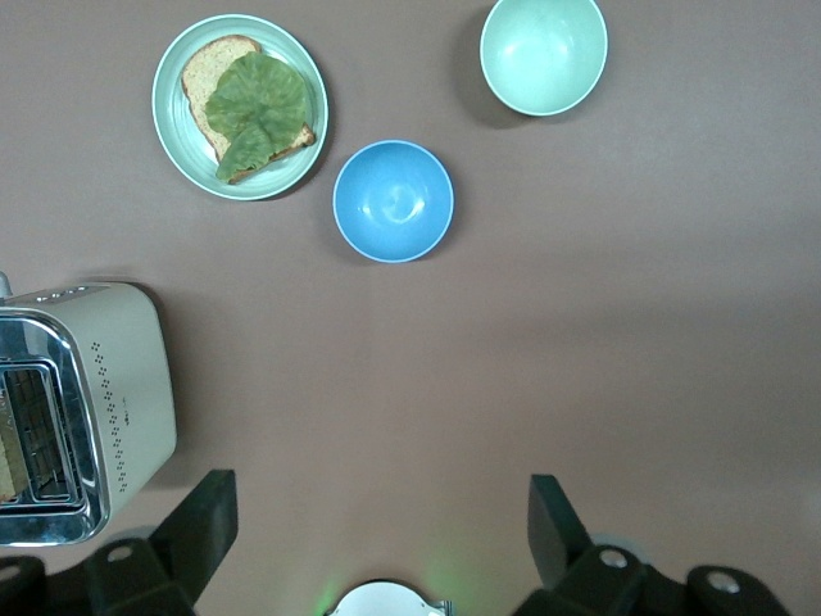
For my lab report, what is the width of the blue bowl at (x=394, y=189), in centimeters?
Approx. 13.6 cm.
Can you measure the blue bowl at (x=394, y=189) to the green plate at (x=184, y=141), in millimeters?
Approx. 252 mm.
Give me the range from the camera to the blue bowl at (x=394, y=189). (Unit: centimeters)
Approx. 60.1 cm.
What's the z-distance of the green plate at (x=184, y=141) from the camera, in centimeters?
Approx. 57.9 cm.
